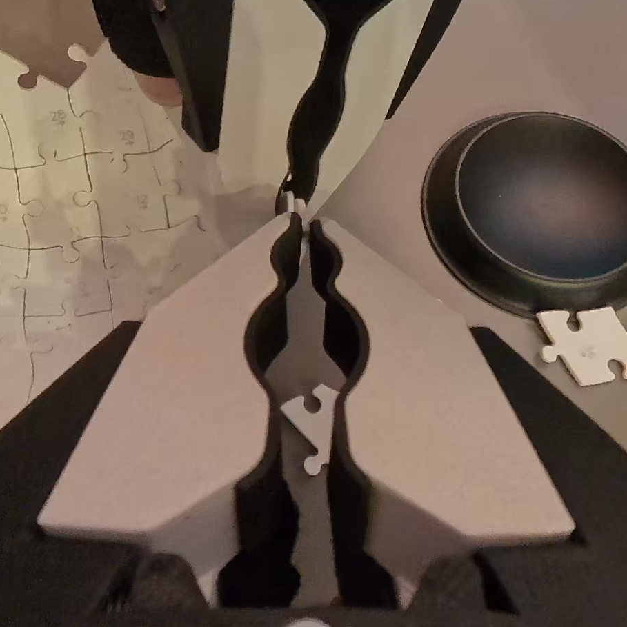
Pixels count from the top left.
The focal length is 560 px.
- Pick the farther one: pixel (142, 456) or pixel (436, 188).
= pixel (436, 188)
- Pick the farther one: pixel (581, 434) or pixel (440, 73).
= pixel (440, 73)
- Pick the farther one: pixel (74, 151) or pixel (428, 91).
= pixel (428, 91)
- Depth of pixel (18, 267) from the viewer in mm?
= 183
